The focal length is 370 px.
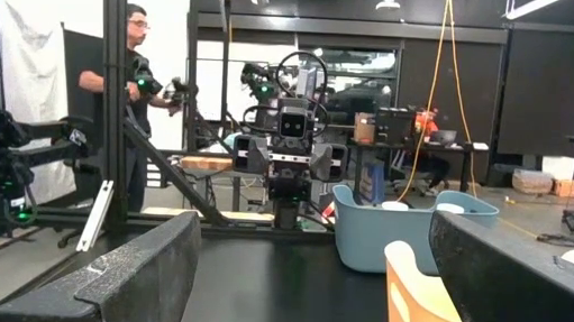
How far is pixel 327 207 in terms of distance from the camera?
2.610 ft

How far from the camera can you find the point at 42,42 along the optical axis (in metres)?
2.611

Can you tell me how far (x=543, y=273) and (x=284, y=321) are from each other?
1.417ft

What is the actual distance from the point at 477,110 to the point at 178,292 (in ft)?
15.772

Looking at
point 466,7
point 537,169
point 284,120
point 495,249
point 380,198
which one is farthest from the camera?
point 537,169

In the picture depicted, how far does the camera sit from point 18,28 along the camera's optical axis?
239.3cm

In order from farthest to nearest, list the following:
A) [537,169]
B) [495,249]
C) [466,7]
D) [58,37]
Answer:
[537,169], [466,7], [58,37], [495,249]

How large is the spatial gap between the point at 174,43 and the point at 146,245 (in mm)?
3642

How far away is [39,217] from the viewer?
773mm

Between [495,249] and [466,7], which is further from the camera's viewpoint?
[466,7]

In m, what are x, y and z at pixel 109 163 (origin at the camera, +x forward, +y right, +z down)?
(0.724, -0.354, 0.005)

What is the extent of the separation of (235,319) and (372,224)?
25.9 cm

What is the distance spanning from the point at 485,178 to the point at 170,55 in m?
4.013

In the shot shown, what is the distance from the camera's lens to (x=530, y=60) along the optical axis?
4.263 m

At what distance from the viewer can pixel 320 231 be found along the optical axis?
0.759m

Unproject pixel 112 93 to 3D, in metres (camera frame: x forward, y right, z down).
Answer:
(0.708, -0.339, -0.131)

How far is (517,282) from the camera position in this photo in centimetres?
7.1

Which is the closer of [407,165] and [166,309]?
[166,309]

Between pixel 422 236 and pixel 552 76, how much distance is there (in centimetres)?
484.1

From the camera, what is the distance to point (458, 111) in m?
4.268

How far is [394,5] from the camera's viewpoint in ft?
13.108

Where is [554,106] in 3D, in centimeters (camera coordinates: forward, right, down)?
(431.7, 320.4, -65.8)

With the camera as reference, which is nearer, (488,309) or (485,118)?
(488,309)
